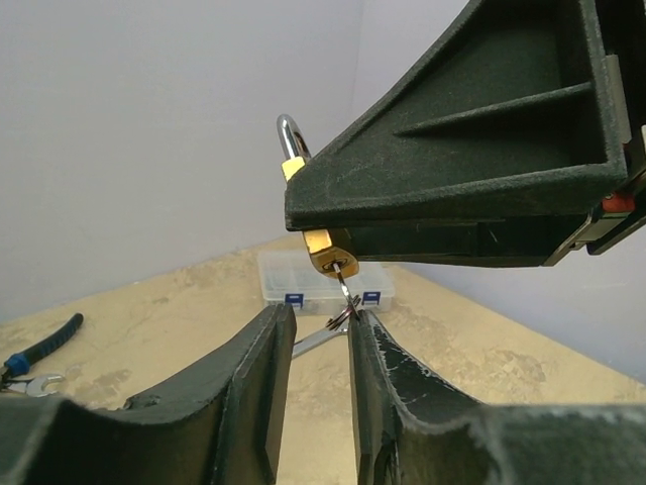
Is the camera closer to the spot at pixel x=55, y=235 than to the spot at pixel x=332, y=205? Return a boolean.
false
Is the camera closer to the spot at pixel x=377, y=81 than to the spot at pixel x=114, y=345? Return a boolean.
false
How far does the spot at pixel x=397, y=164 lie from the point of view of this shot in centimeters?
The spot at pixel x=397, y=164 has a depth from the camera of 11.6 centimeters.
